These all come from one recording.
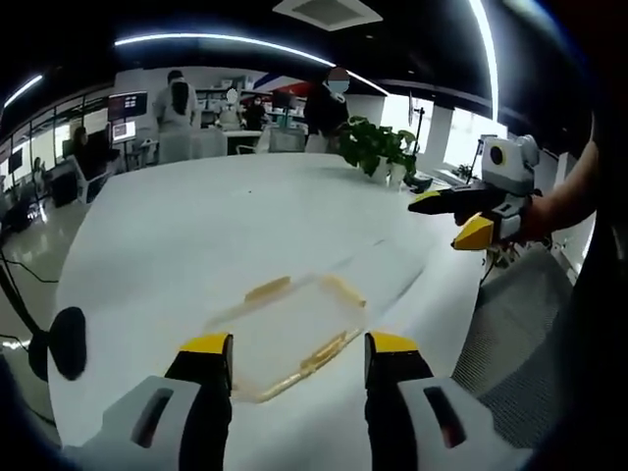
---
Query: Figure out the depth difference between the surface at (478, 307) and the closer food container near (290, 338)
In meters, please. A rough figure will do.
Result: 0.07 m
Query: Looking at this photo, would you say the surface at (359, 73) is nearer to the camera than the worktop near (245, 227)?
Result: nope
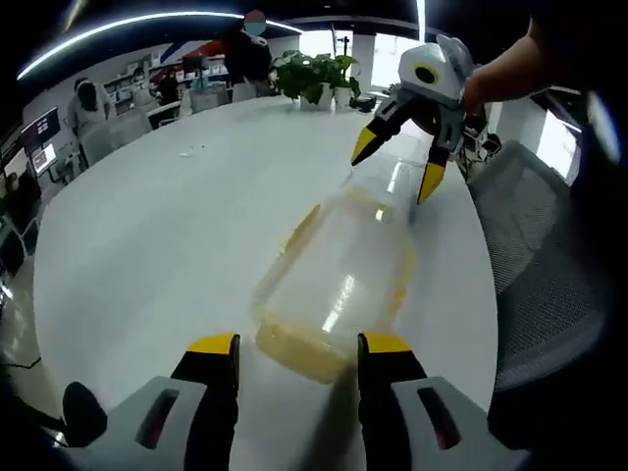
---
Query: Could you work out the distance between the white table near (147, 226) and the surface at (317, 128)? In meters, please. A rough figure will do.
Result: 0.50 m
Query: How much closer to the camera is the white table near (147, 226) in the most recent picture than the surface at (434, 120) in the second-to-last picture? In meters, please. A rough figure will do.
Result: 4.18 m
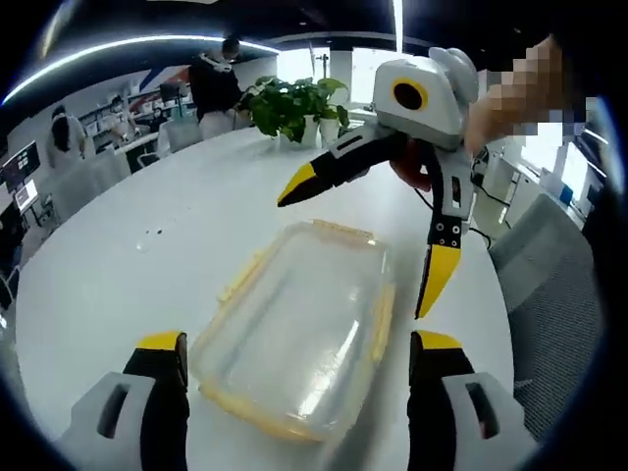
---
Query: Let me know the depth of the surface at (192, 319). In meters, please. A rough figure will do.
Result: 0.19 m
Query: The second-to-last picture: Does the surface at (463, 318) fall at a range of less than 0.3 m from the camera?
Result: yep
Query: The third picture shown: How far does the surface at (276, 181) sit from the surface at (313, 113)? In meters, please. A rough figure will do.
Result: 0.34 m
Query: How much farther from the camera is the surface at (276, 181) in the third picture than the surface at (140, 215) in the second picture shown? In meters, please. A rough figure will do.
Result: 0.24 m
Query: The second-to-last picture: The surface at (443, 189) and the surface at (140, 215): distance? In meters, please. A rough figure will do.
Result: 0.51 m
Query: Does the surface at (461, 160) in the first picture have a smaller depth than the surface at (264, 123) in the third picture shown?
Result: nope
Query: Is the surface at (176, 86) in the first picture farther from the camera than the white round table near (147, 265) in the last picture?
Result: yep
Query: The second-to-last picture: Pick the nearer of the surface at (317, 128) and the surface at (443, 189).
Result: the surface at (443, 189)
